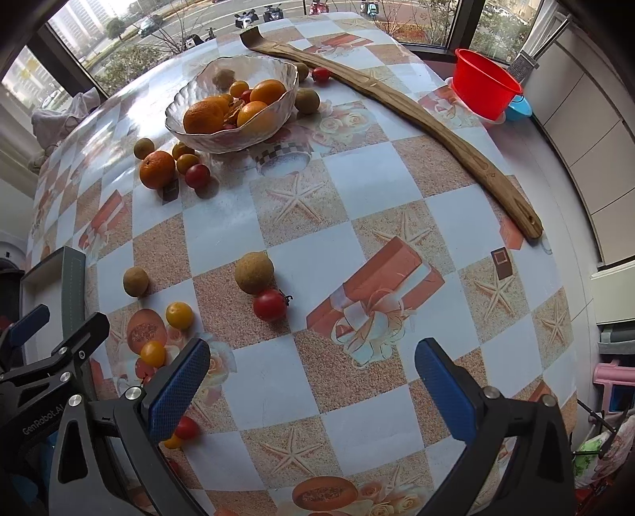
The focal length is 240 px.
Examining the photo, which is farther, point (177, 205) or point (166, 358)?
point (177, 205)

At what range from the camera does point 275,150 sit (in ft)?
0.65

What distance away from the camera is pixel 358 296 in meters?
0.17

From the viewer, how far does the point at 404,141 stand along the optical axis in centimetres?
19.0

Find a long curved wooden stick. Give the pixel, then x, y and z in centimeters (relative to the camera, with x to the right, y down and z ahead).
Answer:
(401,103), at (8.9, -16.5, 18.7)

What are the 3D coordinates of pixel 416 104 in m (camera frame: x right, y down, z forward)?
(0.106, -0.167, 0.186)

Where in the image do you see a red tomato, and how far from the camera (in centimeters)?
(270, 305), 15.3 centimeters

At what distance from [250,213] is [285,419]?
0.16m

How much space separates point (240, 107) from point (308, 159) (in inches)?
3.30

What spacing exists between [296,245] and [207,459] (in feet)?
0.65

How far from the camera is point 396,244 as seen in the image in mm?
172

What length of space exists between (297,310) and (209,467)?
16.5 centimetres

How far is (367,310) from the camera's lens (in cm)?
16.4

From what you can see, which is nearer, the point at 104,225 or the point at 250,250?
the point at 250,250

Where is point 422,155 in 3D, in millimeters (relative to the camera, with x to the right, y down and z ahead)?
(100, -104, 186)

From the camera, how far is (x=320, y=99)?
0.683ft

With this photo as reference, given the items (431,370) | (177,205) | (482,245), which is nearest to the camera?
(431,370)

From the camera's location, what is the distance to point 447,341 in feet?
0.51

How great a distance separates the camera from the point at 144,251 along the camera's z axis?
0.19 m

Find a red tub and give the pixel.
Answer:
(485, 89)
